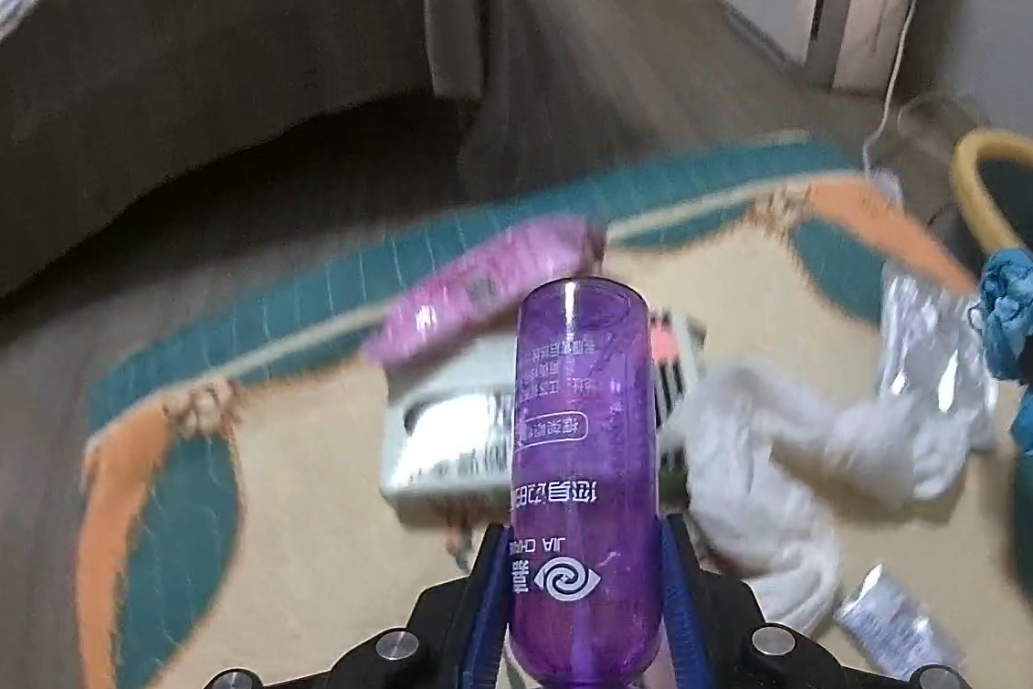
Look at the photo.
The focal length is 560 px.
### Trimming the image upward from its lower edge, which of the pink wrapper at (488,280) or the purple spray bottle at (585,461) is the last to be trimmed off?
the pink wrapper

### Is the white cloth at (757,436)'s pixel x-coordinate greater than half the image width?
yes

### Suppose scene points in front of the lens get negative z values. Which object's z is the minimum of the two, the purple spray bottle at (585,461) or the pink wrapper at (488,280)?
the pink wrapper

### If a function returns true when its first argument is farther from the camera, does `check(the purple spray bottle at (585,461), the pink wrapper at (488,280))` return true?
no

### Suppose you stand behind the camera facing the same way. Which shoulder, left or right, is the white cloth at (757,436) farther from?
left

